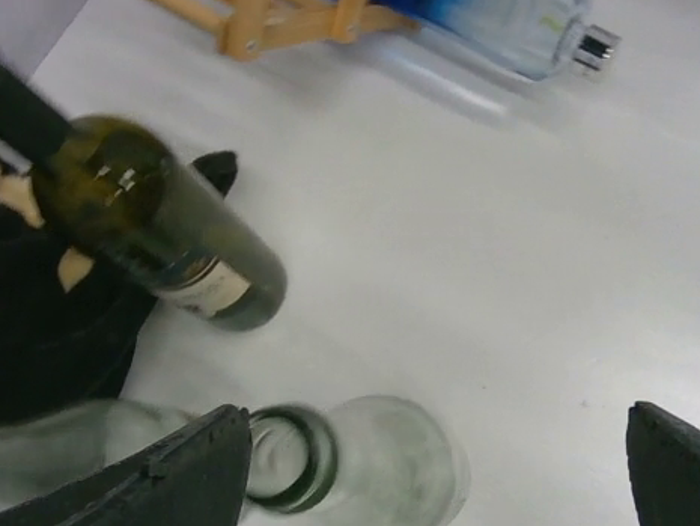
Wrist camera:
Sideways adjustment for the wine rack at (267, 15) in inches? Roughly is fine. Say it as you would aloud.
four inches left
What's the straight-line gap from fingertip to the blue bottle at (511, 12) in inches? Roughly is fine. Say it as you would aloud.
sixteen inches
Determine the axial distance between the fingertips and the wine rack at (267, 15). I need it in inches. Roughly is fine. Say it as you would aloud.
twelve inches
